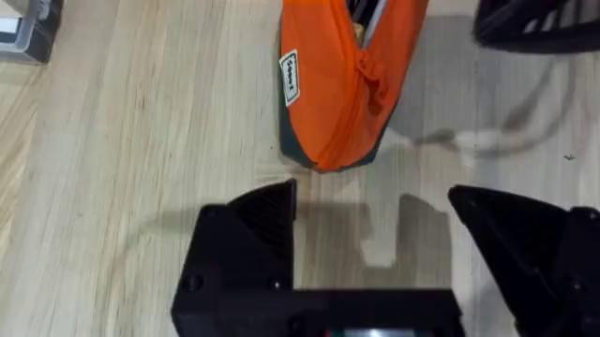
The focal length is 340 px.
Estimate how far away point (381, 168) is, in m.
0.29
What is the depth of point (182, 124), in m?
0.29
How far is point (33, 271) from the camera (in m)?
0.26
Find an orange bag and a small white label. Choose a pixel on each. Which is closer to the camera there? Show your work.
Orange bag: at (342, 79), depth ≈ 20.8 cm
Small white label: at (288, 61), depth ≈ 25.3 cm
Depths: 20.8 < 25.3
Closer to the camera: orange bag
